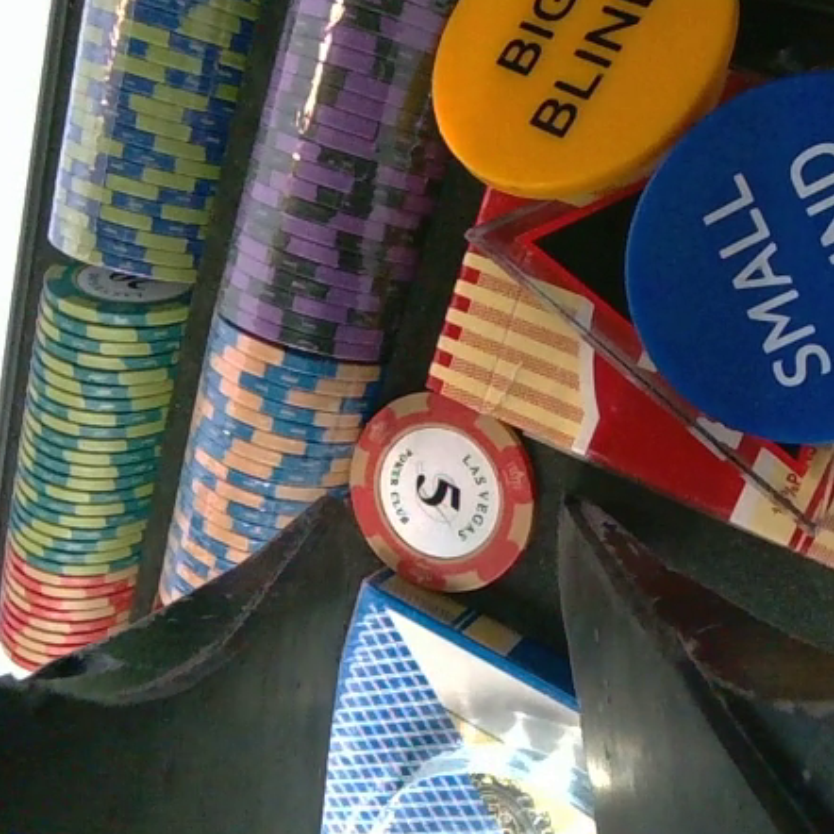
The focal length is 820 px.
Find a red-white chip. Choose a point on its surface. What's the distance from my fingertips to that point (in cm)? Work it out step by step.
Where the fingertips would meet: at (452, 513), depth ≈ 14.9 cm
Red-white chip: at (440, 468), depth ≈ 15.1 cm
Ahead = object depth − fingertip depth = 15.1 − 14.9 = 0.2 cm
Right of the fingertips ≈ -0.2 cm
Down from the fingertips ≈ -0.8 cm
Distance = √(ahead² + right² + down²) = √(0.2² + (-0.2)² + (-0.8)²) = 0.8 cm
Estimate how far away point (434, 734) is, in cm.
16.0
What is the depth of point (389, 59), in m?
0.14
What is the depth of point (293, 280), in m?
0.15
